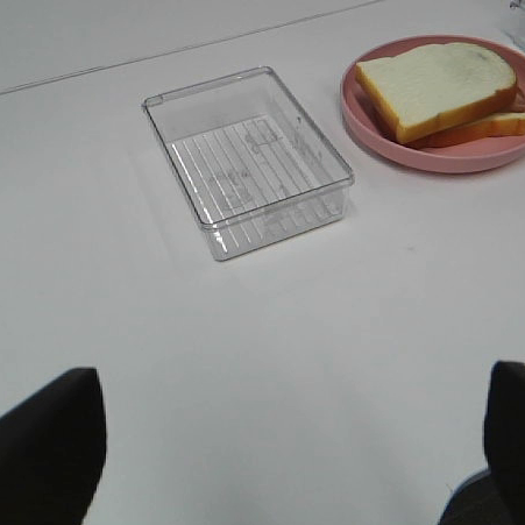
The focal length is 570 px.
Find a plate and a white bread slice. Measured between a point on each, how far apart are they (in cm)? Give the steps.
Plate: pixel (483, 154), depth ~ 54.7 cm
White bread slice: pixel (431, 87), depth ~ 54.3 cm
Offset across the image ~ 8.0 cm
Depth offset = 54.7 - 54.3 = 0.4 cm
Total distance = sqrt(offset across the image**2 + depth offset**2) = sqrt(8.0**2 + 0.4**2) = 8.0 cm
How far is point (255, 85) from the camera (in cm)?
58.3
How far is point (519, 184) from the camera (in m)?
0.526
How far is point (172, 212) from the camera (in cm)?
51.8
